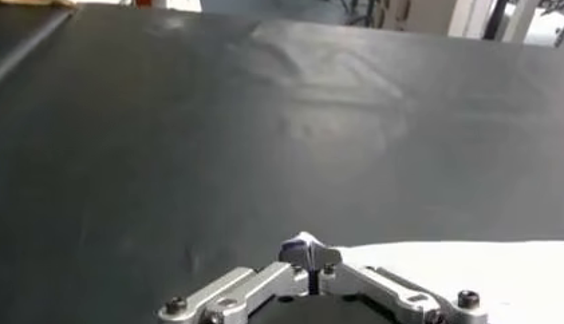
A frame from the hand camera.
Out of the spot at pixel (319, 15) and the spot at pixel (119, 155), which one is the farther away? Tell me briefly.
The spot at pixel (319, 15).
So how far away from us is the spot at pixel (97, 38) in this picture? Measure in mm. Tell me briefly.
The camera is 460mm from the spot at pixel (97, 38).
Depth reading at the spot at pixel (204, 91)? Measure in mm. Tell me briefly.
Roughly 394mm.
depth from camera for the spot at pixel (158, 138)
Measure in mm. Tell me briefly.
334mm from the camera.
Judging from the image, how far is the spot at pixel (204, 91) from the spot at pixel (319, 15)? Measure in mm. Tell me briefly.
Roughly 2823mm.
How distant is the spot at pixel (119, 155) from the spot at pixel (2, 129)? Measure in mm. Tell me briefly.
They're about 94mm apart.
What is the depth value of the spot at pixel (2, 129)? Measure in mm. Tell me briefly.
Around 325mm.
